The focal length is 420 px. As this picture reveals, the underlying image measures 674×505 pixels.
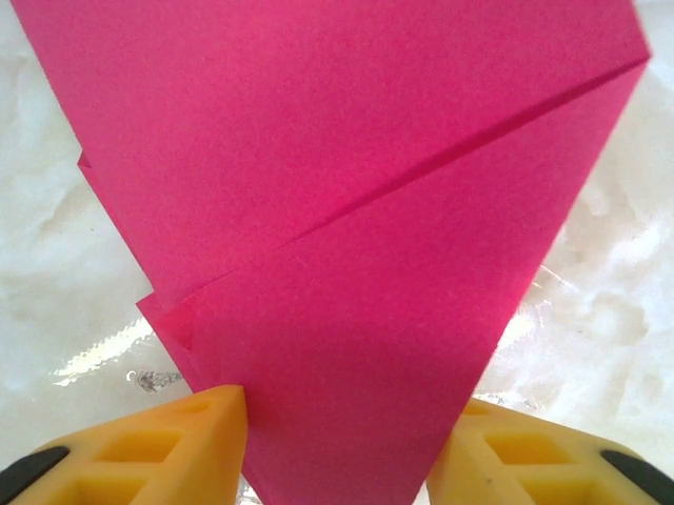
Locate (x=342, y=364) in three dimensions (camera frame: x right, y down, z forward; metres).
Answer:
(0.002, 0.020, 0.075)

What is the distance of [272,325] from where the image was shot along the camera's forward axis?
7.9 centimetres

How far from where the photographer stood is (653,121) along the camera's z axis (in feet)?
0.354

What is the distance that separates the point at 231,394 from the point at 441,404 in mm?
42

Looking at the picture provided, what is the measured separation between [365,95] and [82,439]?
71 millimetres

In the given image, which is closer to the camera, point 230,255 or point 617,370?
point 230,255

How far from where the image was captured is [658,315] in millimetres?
111

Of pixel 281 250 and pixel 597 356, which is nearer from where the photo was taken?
pixel 281 250

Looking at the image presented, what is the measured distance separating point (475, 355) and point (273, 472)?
5.6cm

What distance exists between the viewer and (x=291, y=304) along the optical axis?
7.7cm

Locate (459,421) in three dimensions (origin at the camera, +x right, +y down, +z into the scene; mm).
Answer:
(23, 29, 73)

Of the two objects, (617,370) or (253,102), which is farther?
(617,370)

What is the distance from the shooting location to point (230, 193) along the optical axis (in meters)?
0.080

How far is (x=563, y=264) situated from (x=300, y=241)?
7.5 centimetres

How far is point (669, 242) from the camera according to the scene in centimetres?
11.0

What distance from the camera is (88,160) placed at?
9.5cm

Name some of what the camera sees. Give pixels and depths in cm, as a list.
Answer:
- sheet (348, 209): 7.1 cm

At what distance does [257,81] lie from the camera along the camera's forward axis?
7.2 centimetres
